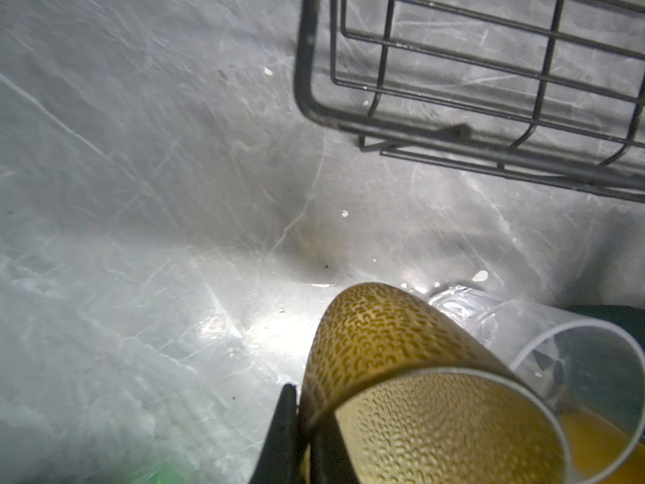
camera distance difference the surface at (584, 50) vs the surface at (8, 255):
4.7 centimeters
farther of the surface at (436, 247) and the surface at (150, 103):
The surface at (436, 247)
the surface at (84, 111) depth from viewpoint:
16.5 centimeters
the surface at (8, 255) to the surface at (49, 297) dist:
3.6 centimeters
